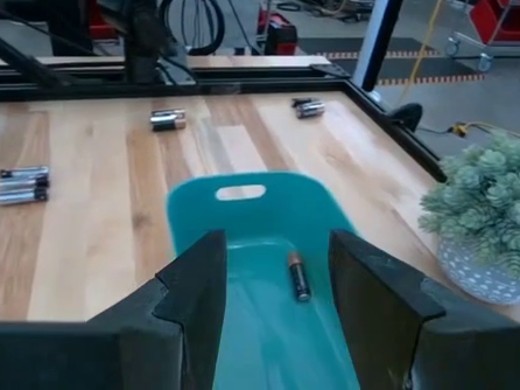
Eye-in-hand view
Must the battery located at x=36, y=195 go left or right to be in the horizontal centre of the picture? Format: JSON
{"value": "right"}

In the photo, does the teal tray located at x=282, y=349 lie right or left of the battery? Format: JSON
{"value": "right"}

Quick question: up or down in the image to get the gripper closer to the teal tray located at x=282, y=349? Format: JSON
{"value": "down"}

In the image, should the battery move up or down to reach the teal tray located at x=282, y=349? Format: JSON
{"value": "down"}

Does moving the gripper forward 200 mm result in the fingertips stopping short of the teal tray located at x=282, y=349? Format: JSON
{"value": false}

